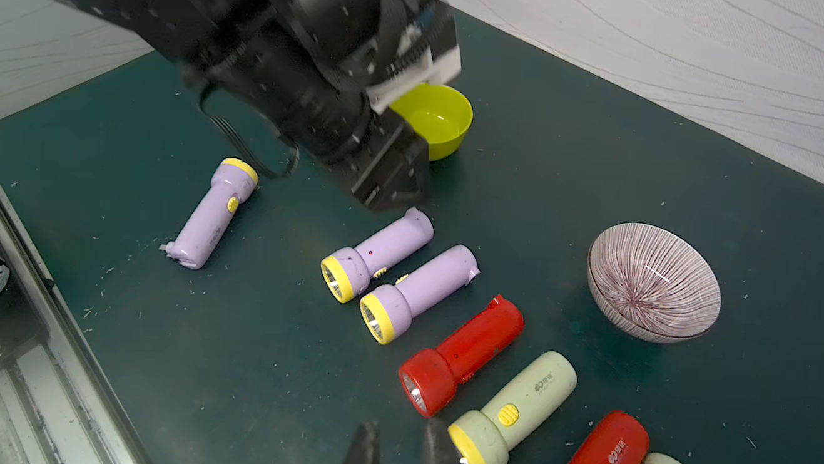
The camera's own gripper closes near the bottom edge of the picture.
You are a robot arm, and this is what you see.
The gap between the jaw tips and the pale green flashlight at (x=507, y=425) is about 27 centimeters.
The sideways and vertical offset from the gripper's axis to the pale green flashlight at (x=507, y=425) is 8 centimeters to the right and 20 centimeters down.
